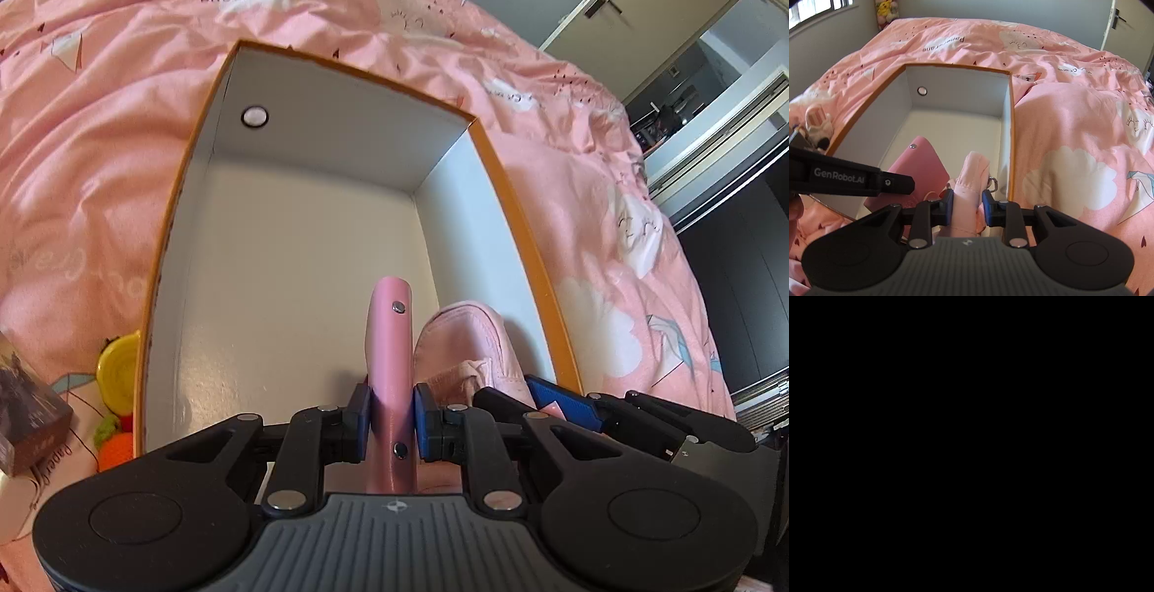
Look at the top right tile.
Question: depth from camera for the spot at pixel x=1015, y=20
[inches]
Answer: ~52.7 in.

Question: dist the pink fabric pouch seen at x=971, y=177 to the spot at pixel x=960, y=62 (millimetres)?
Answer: ~450 mm.

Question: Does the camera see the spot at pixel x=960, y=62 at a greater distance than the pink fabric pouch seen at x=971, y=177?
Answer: Yes.

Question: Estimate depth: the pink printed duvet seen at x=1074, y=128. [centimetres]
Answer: ~23.1 cm.

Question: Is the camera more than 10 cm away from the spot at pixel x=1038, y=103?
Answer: Yes.

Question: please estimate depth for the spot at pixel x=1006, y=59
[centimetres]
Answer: ~49.3 cm.

